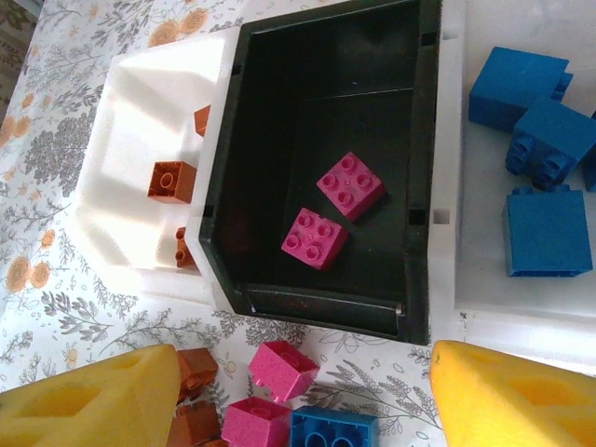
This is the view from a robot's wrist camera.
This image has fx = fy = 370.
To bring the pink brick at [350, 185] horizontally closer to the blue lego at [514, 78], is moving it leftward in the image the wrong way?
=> yes
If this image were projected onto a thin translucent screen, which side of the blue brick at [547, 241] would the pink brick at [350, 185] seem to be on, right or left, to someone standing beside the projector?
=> left
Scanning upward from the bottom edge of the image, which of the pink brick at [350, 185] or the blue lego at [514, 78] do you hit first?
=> the pink brick
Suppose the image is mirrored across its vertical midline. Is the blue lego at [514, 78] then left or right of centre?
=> left
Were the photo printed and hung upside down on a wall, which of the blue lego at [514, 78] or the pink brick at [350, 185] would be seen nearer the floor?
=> the blue lego
